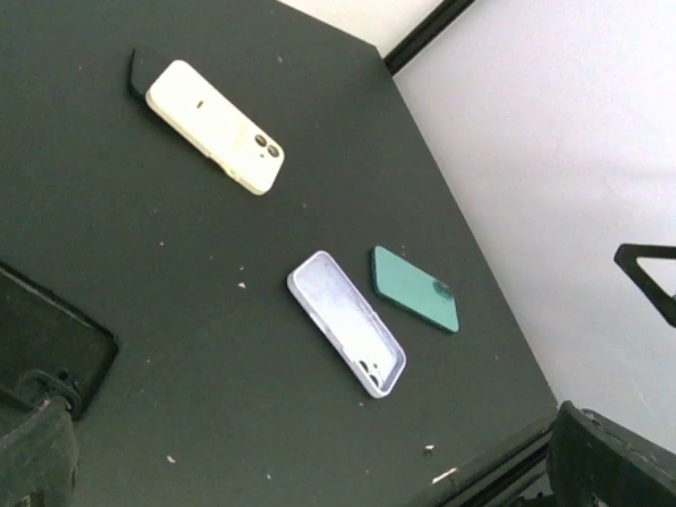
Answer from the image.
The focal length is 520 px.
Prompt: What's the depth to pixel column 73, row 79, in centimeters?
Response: It's 44 centimeters away.

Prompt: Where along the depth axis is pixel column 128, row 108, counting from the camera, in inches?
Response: It's about 18 inches away.

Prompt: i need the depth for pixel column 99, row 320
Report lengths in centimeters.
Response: About 35 centimeters.

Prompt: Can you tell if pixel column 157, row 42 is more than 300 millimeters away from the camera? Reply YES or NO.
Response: YES

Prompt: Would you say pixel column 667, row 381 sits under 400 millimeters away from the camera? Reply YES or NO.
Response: NO

